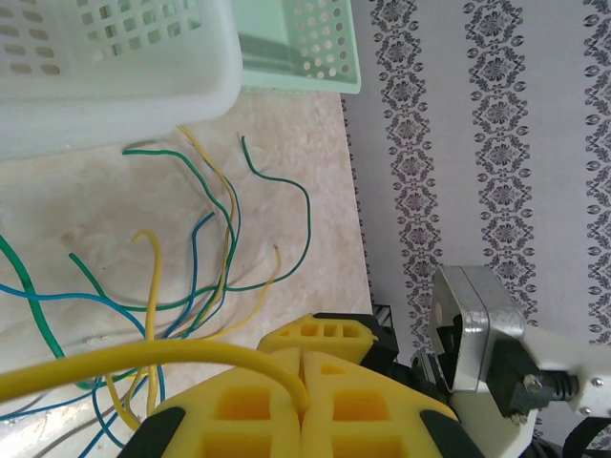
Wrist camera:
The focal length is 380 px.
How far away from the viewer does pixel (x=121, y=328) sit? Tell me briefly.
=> It's 26 centimetres away.
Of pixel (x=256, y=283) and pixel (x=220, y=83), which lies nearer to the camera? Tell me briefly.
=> Pixel (x=220, y=83) is closer to the camera.
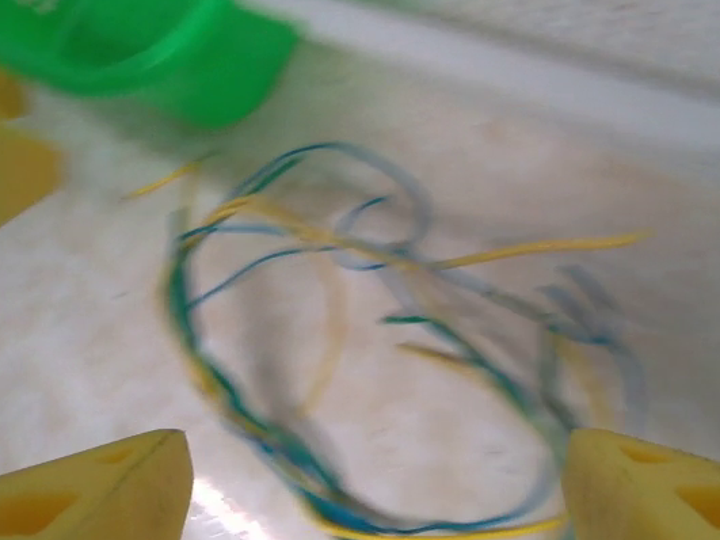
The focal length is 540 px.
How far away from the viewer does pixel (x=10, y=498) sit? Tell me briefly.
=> It's 7 centimetres away.
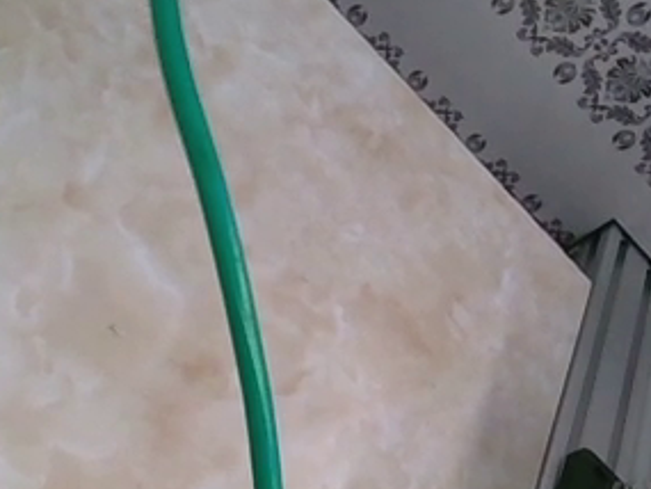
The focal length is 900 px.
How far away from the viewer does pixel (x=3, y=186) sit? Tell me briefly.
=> It's 33 centimetres away.
